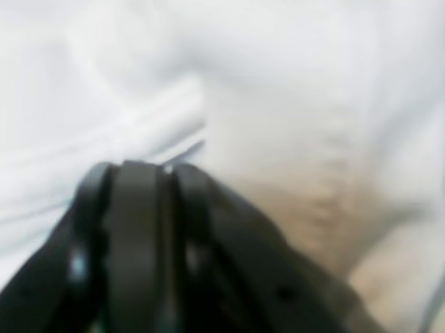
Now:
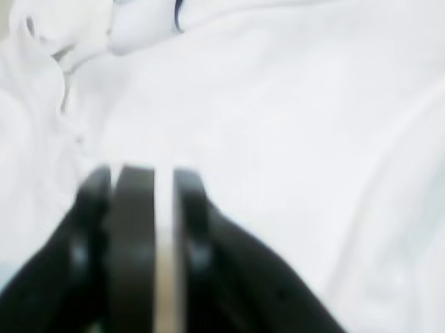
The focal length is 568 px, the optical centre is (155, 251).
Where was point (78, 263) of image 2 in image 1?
on the gripper
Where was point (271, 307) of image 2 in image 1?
on the gripper
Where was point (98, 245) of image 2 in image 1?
on the gripper
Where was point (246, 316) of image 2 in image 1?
on the gripper
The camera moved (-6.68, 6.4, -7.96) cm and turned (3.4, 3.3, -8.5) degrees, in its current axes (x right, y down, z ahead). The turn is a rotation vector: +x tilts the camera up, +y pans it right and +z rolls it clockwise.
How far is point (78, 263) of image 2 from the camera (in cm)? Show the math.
Same point in image 1: it moves with the camera, so can't triangulate
Depth ≈ 9.1 cm
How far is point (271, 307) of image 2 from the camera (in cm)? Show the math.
Same point in image 1: it moves with the camera, so can't triangulate
Depth ≈ 7.9 cm
